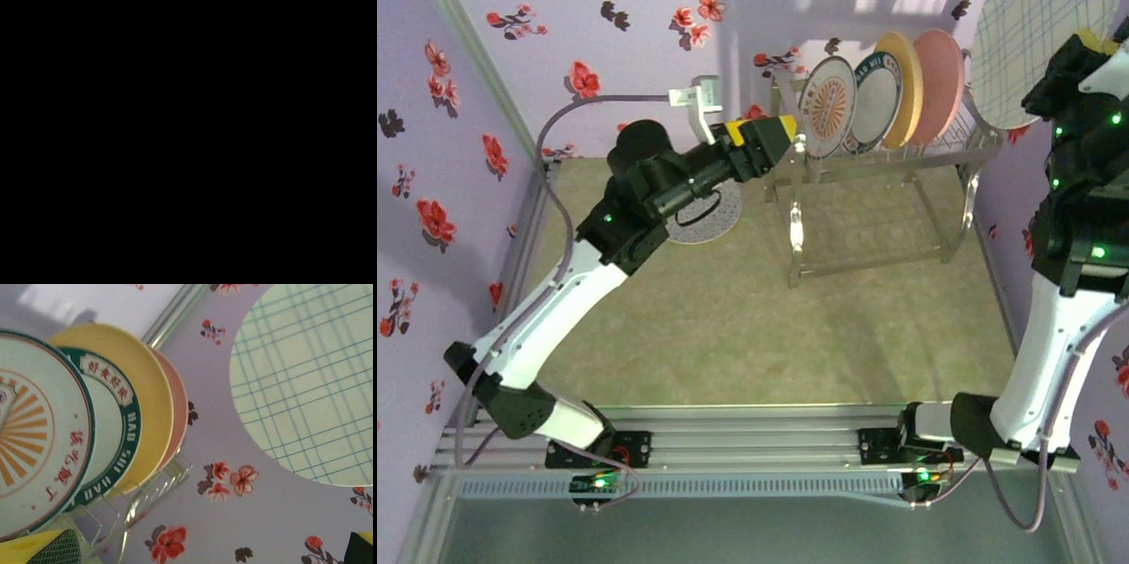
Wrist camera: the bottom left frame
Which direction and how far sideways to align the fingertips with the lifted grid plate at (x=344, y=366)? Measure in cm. Right by 14.3 cm
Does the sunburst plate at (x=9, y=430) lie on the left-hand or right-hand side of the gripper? Left
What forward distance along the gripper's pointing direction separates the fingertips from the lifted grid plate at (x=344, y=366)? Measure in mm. 266 mm
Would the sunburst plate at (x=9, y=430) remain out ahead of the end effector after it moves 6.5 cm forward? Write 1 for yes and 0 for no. 1
